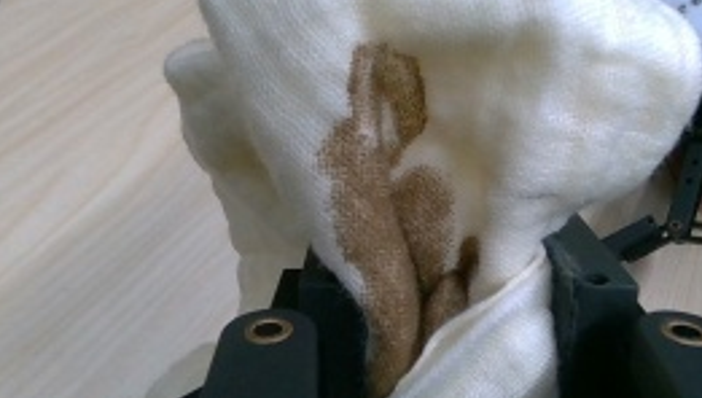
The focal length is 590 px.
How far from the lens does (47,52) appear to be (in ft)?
1.107

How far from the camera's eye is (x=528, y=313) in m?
0.080

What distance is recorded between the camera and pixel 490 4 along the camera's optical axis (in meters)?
0.071

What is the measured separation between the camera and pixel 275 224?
10.6 cm

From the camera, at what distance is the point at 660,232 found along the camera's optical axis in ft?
0.932

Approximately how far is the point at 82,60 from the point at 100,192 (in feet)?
0.308

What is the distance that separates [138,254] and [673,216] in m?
0.258

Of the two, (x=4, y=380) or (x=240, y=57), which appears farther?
(x=4, y=380)

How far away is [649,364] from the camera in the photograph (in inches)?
2.58

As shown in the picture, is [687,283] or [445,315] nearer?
[445,315]

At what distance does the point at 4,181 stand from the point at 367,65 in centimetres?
26.7

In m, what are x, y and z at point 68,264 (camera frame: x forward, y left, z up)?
(0.266, 0.124, -0.029)

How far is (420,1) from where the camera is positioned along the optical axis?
0.237 feet

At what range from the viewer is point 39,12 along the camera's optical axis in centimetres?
35.5

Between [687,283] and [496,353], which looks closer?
[496,353]

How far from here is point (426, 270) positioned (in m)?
0.086

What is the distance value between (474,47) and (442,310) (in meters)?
0.038

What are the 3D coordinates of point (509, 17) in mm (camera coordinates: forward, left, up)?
(71, -20, 22)

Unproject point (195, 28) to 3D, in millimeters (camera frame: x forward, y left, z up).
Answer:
(370, 96, 106)

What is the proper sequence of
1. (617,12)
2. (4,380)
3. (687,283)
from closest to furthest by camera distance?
(617,12)
(4,380)
(687,283)

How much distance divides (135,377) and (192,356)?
0.023 meters

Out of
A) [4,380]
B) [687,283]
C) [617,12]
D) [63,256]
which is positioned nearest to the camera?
[617,12]

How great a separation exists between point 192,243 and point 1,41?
0.559ft
